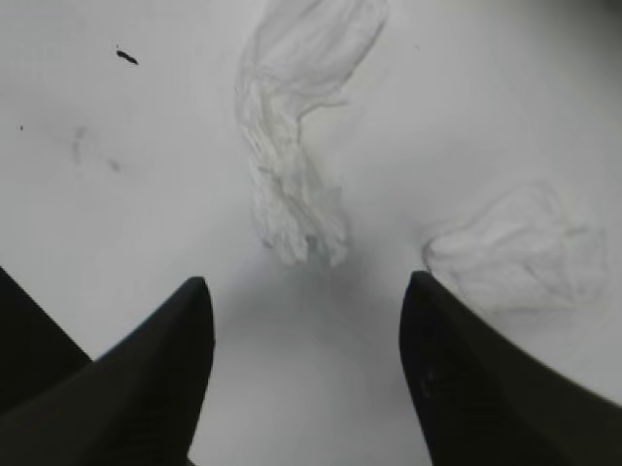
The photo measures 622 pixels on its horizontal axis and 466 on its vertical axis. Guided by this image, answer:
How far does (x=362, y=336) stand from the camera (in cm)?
21.7

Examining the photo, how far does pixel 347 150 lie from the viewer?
199 mm

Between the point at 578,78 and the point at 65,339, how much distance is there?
0.251 m

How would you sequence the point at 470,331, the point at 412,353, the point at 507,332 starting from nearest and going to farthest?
the point at 470,331 → the point at 412,353 → the point at 507,332

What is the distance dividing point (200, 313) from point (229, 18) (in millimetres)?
131

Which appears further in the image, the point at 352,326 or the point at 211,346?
the point at 352,326

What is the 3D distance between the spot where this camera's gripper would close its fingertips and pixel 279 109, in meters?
0.092

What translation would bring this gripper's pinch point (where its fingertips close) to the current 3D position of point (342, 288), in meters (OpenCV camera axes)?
(0.014, 0.007, 0.091)

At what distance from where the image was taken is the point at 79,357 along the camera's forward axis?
0.752ft

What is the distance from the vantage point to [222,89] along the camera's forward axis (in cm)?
19.7

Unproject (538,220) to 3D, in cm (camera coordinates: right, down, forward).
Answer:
(9.0, 0.2, 19.1)

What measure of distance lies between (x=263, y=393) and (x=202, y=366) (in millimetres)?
125

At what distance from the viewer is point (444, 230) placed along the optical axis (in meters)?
0.202

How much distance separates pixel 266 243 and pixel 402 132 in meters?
0.073

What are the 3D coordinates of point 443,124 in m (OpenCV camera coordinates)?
(0.053, -0.037, 0.195)

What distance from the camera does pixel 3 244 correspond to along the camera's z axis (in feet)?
0.716

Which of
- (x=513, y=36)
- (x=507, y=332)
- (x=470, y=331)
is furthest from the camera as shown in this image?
(x=507, y=332)

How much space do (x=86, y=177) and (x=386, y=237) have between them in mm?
133

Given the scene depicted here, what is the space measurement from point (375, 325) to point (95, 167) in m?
0.141

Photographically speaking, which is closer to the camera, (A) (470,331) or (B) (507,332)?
(A) (470,331)

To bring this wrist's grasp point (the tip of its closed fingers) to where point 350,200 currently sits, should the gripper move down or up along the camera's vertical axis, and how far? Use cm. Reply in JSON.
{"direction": "up", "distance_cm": 3.2}

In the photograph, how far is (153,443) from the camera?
78 millimetres

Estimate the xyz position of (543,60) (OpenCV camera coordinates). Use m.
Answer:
(0.090, -0.061, 0.188)

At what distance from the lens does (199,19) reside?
0.629 feet

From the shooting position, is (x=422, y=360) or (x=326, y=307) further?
(x=326, y=307)

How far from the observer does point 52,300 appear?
223mm

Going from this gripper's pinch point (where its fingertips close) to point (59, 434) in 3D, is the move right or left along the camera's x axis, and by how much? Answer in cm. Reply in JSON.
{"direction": "left", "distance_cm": 3.1}
